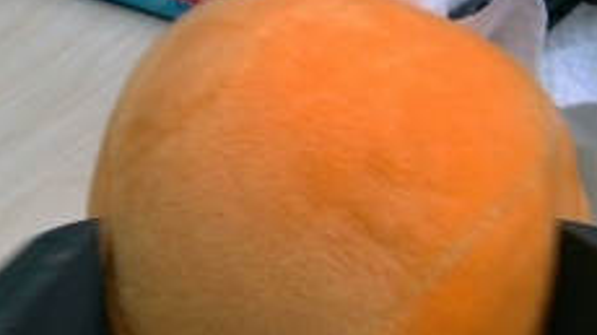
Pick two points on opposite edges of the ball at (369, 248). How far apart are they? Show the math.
Physical size ≈ 6.8 cm
Endpoints: (107, 248), (554, 248)
Size in the image = 554 - 107 = 447 px
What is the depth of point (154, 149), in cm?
8.2
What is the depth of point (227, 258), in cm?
7.5
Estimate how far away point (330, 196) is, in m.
0.075
